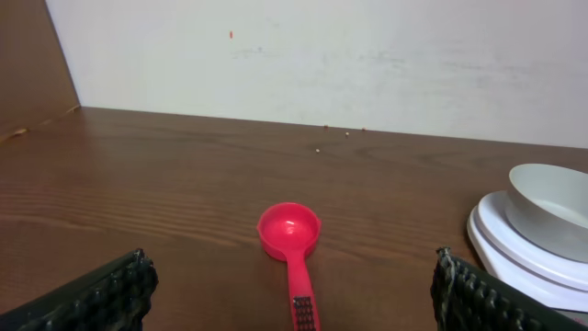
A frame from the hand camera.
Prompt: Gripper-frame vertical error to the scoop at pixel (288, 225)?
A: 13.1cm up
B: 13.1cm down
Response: B

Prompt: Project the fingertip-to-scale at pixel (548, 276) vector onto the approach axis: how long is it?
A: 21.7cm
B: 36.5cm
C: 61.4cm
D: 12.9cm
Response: D

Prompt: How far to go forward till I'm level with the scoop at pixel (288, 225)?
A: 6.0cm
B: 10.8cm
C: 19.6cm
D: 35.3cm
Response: C

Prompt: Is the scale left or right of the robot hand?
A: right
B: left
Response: A

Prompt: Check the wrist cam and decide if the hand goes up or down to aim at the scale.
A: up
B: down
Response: B

